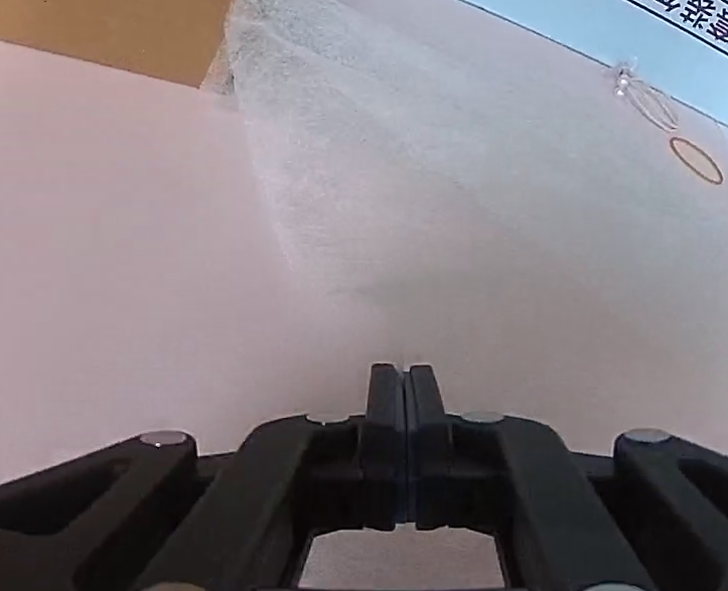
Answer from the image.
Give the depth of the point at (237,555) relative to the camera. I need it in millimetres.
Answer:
approximately 71 mm
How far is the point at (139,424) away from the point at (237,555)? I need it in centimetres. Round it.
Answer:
approximately 11 cm
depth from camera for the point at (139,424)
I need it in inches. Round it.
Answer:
approximately 7 in
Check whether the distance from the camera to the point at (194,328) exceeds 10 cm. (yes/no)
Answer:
yes
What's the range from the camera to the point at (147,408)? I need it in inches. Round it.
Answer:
approximately 7 in
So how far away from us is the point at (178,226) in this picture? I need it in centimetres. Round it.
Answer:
approximately 22 cm
